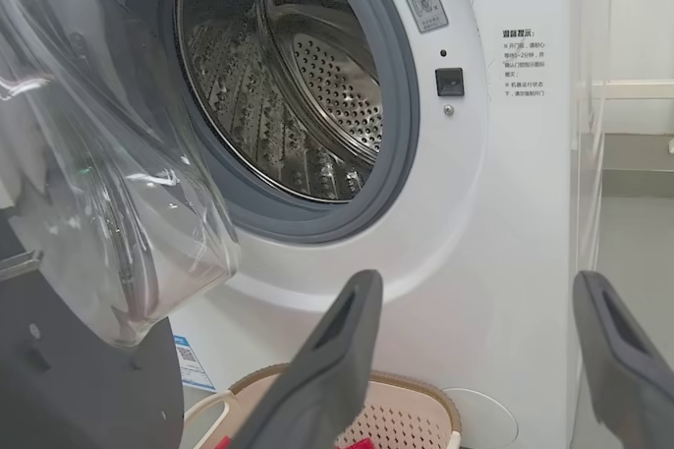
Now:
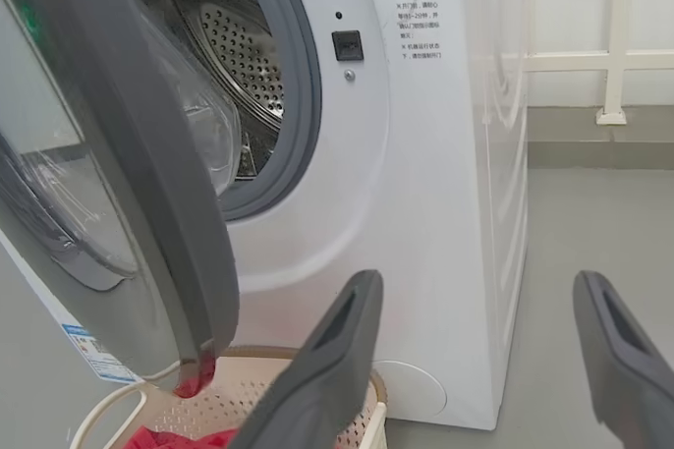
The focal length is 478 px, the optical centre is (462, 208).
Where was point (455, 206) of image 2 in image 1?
[545, 241]
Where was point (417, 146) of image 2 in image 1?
[511, 181]
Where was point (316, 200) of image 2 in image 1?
[404, 227]
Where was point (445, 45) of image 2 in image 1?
[549, 84]
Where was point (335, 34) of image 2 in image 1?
[438, 71]
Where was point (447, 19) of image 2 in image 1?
[553, 58]
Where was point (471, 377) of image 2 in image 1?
[546, 413]
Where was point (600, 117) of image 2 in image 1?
out of view
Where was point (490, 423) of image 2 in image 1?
out of view
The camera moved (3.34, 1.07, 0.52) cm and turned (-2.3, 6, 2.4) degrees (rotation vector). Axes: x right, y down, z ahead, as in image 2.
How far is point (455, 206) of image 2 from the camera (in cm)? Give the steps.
Same point in image 1: (545, 241)
Lens distortion: small
Corrected for the turn = (545, 241) rotated by (2.3, -6, -2.4) degrees = (495, 219)
Disparity in x = 495 − 455 = 40 px
Pixels from centre = 495 − 462 = 33 px
Depth = (focal length × move right − pixels from centre × move ahead) ÷ disparity = (478 × 3.34 − 33 × 0.52) ÷ 40 = (1596.52 − 17.16) ÷ 40 = 1579.36 ÷ 40 = 39.5 cm
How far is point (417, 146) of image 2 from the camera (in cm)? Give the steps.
Same point in image 1: (511, 181)
Lens distortion: small
Corrected for the turn = (511, 181) rotated by (2.3, -6, -2.4) degrees = (459, 161)
Disparity in x = 459 − 417 = 42 px
Pixels from centre = 459 − 462 = -3 px
Depth = (focal length × move right − pixels from centre × move ahead) ÷ disparity = (478 × 3.34 − (-3) × 0.52) ÷ 42 = (1596.52 − (-1.56)) ÷ 42 = 1598.08 ÷ 42 = 38.0 cm
